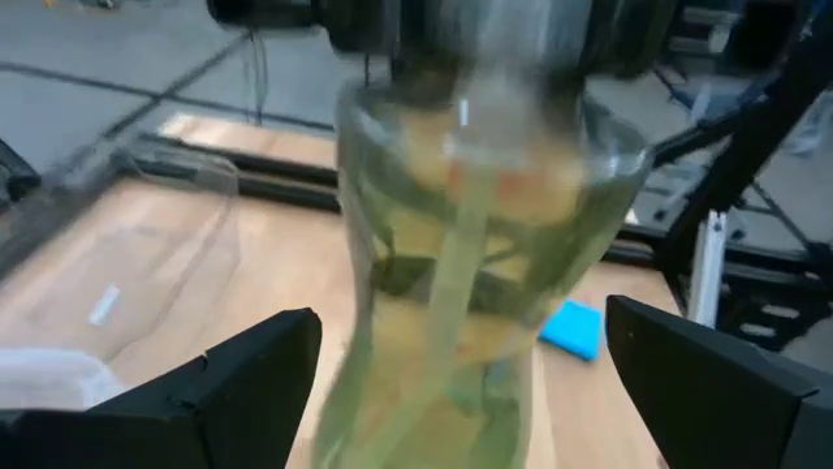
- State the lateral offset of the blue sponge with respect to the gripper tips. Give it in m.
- Right by 0.152 m
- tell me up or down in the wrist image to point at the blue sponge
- Down
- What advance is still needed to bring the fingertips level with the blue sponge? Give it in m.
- 0.287 m
